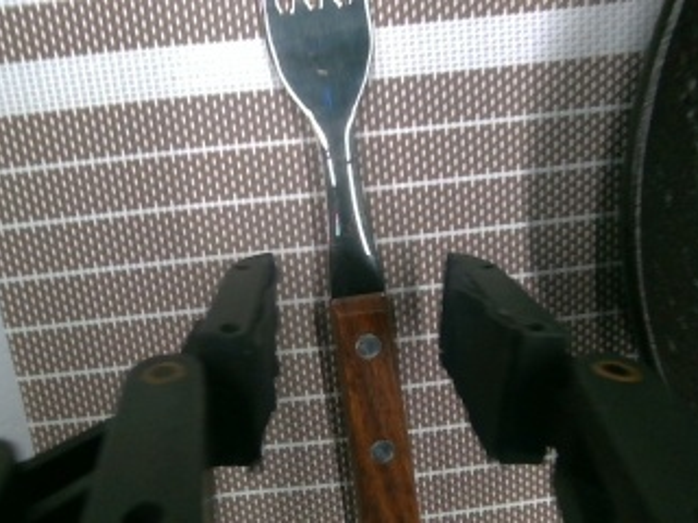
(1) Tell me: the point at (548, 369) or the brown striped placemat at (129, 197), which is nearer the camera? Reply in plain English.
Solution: Of the point at (548, 369) and the brown striped placemat at (129, 197), the lower depth value goes to the point at (548, 369).
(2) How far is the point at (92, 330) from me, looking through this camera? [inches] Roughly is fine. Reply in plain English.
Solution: The point at (92, 330) appears at a camera distance of 4 in.
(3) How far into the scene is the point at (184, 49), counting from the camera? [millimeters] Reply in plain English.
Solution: Seen from the camera, the point at (184, 49) lies at a depth of 102 mm.
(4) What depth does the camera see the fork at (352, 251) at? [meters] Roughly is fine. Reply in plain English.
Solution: The camera sees the fork at (352, 251) at a depth of 0.11 m.
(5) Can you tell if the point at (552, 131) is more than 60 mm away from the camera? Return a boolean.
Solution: true
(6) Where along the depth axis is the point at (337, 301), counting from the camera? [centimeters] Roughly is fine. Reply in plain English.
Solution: Relative to the camera, the point at (337, 301) sits at a depth of 11 cm.
